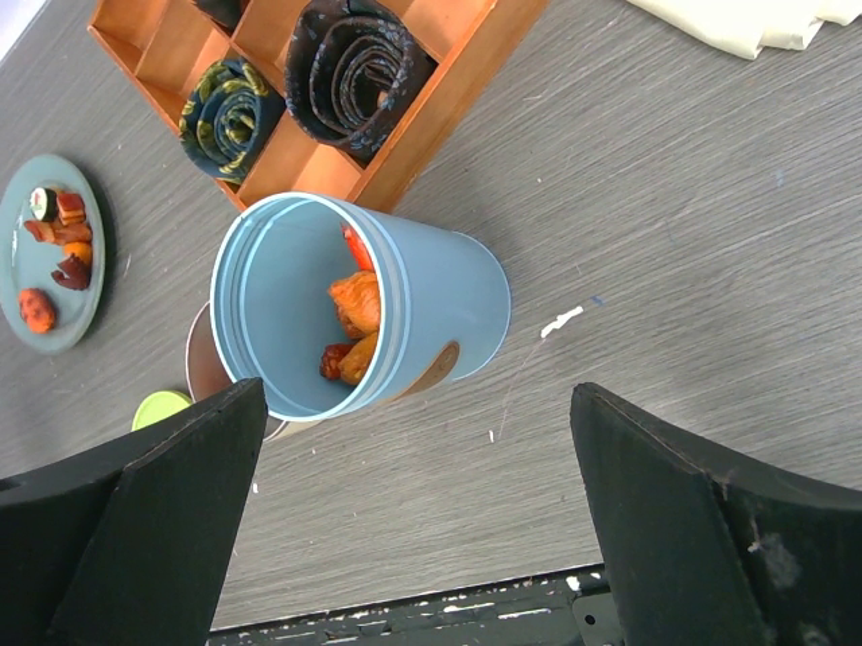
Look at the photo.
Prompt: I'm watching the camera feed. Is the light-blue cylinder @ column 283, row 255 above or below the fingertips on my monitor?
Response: above

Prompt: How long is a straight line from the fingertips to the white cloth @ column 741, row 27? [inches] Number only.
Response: 10.5

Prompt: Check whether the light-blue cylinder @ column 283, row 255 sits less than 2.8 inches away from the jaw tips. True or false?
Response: false

